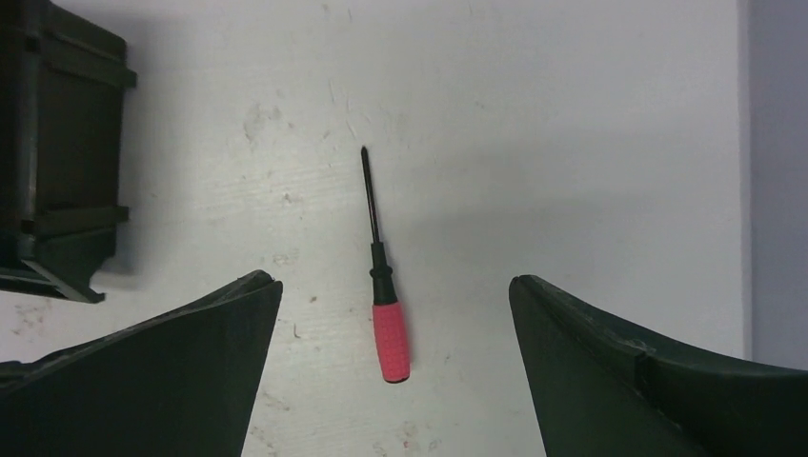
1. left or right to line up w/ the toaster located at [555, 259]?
I can't find the toaster in this picture.
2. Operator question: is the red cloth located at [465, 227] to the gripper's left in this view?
The camera can't see the red cloth from here.
